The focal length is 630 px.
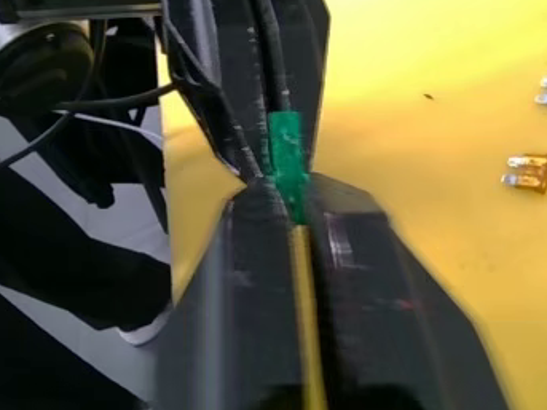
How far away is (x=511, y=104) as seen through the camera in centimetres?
28.6

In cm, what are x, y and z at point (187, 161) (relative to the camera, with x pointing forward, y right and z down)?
(31.7, -4.5, -2.2)

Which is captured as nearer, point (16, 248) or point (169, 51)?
point (169, 51)

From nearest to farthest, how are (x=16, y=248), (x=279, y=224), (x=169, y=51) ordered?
1. (x=279, y=224)
2. (x=169, y=51)
3. (x=16, y=248)

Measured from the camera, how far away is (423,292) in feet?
0.229

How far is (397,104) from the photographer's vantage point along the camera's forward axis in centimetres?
31.2

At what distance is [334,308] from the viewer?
66 mm

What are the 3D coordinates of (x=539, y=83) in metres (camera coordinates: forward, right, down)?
(0.285, 0.121, -0.055)

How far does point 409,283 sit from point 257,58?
62 mm

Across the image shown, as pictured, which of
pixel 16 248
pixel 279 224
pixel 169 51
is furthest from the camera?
pixel 16 248

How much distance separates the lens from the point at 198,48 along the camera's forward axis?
0.119 meters

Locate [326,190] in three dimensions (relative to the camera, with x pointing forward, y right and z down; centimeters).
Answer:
(8.8, 0.7, -0.2)

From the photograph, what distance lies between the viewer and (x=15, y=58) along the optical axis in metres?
0.286

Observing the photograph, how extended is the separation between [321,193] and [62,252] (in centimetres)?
88.8

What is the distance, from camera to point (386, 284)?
0.068 m

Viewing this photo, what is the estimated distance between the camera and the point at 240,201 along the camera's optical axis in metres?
0.083

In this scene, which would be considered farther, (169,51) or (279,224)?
(169,51)

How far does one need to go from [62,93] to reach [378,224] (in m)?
0.274

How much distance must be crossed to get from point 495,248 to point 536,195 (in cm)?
2.8

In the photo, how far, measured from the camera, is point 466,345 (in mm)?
67
